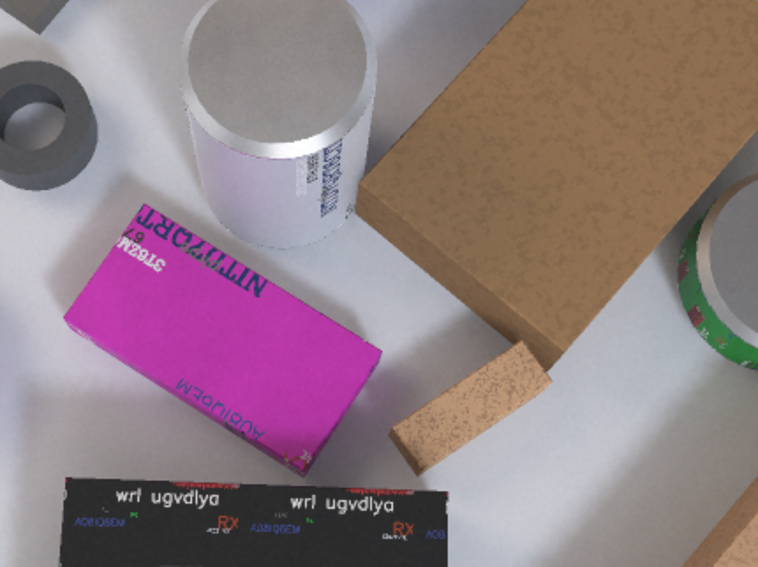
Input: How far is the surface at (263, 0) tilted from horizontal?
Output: 0 degrees.
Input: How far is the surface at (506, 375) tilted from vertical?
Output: 90 degrees.
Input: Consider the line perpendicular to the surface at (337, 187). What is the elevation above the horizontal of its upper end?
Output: 0 degrees.
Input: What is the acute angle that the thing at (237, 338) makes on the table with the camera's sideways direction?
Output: 32 degrees.
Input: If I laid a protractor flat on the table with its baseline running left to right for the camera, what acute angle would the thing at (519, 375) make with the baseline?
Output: 35 degrees.
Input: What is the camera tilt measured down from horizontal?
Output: 72 degrees.
